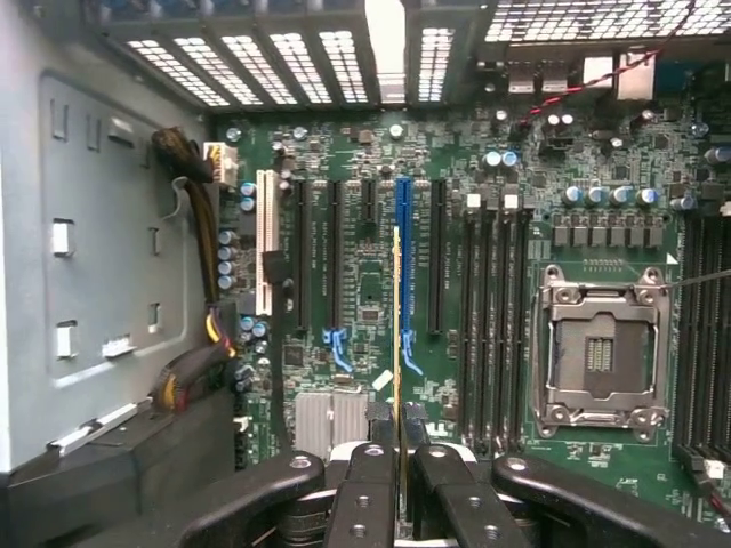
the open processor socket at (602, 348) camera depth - 0.262 meters
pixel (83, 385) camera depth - 0.177 meters
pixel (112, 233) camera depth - 0.193 meters
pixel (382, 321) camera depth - 0.276 meters
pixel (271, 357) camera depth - 0.276 meters
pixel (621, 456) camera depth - 0.266 meters
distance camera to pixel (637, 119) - 0.249 meters
